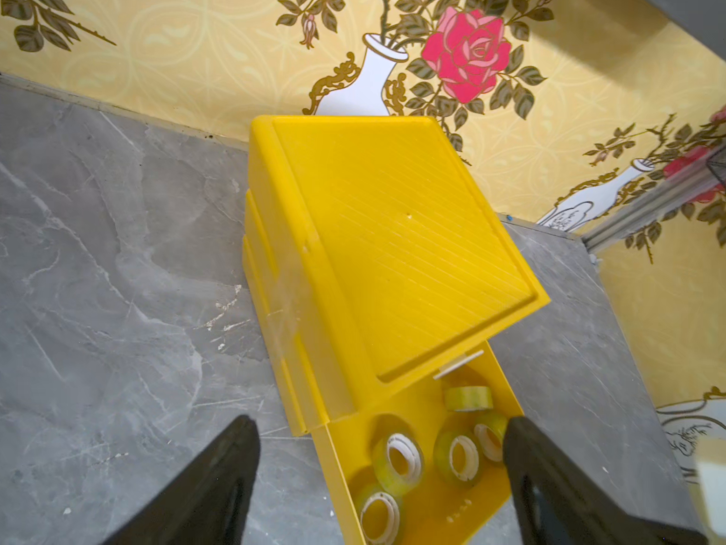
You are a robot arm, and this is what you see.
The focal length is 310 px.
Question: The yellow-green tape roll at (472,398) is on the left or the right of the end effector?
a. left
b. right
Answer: b

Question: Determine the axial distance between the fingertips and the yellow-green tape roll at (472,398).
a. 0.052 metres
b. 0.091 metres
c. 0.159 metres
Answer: c

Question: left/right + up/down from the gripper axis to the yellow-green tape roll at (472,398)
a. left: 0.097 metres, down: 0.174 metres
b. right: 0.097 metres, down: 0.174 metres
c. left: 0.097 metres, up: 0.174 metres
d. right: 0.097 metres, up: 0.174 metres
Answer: b

